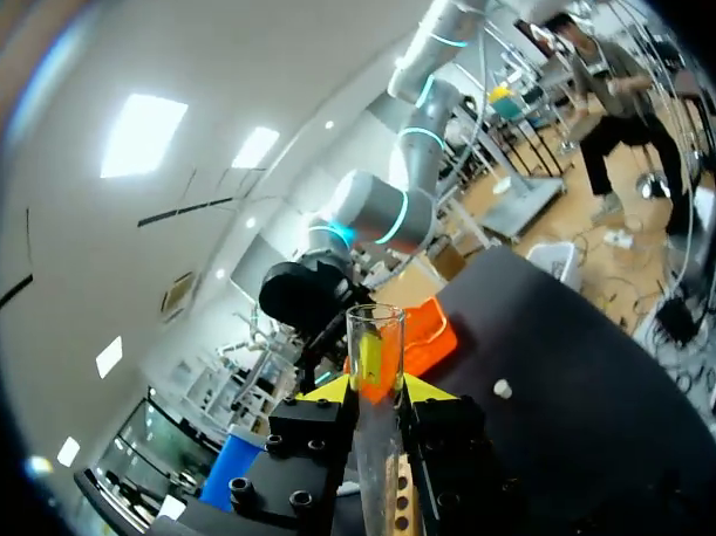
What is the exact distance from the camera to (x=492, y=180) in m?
3.27

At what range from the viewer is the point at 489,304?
487 millimetres

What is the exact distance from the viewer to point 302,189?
16.694ft

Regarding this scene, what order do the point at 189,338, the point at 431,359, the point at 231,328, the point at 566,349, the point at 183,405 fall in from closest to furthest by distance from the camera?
the point at 566,349 < the point at 431,359 < the point at 183,405 < the point at 189,338 < the point at 231,328

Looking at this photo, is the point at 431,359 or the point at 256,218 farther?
the point at 256,218

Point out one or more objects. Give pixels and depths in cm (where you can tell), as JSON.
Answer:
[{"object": "rack", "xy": [404, 517]}, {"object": "stopper", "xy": [499, 391], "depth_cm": 28.6}, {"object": "test tube", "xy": [370, 435], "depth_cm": 9.0}]

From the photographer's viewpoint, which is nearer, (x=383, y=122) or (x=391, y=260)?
(x=391, y=260)

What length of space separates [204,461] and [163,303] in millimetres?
3573

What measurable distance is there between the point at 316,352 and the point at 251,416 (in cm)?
474.2

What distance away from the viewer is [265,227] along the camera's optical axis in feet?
17.87

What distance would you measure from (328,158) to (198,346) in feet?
15.62

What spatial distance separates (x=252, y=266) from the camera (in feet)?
19.18

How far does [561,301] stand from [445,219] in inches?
132.71

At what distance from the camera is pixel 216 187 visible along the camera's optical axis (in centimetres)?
261.3

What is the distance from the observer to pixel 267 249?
18.599 ft

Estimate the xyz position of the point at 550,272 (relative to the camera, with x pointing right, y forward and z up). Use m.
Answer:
(1.084, 1.107, -0.005)

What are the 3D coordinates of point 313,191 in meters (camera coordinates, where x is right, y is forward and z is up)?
(-0.959, 5.098, 1.642)

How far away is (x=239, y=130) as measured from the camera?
83.99 inches
